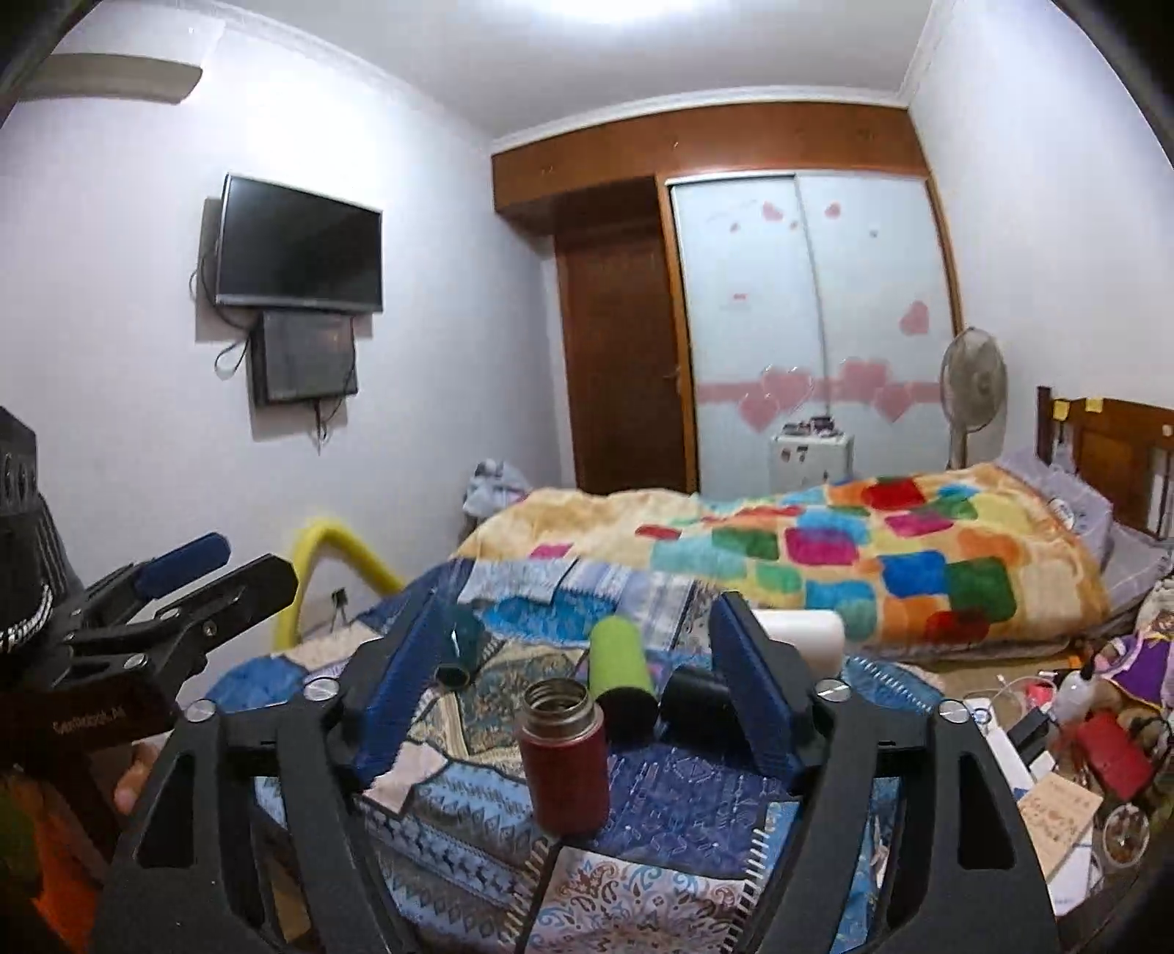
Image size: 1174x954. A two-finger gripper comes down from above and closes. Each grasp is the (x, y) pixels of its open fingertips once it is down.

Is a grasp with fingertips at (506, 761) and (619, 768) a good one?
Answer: No

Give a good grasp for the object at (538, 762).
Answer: [[501, 737], [619, 725]]

